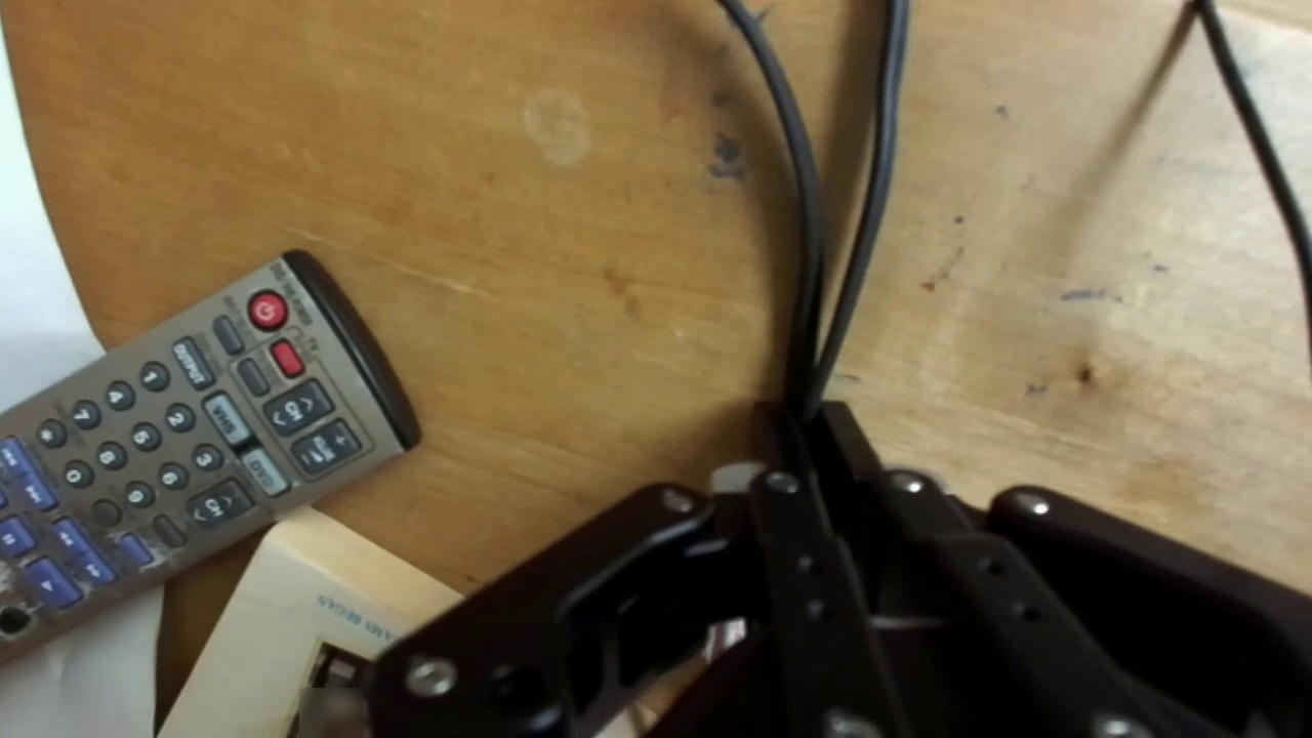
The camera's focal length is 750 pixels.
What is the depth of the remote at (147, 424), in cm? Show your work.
Actual size ≈ 5.0 cm
Edge pixels: (108, 353), (217, 551)
Size in the image = √((217 − 108)² + (551 − 353)²) = 226 px
Depth = focal length × actual size ÷ size in the image = 750 × 5.0 ÷ 226 = 16.6 cm
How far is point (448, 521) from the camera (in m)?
0.184
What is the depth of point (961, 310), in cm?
16.3
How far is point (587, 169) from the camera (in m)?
0.163
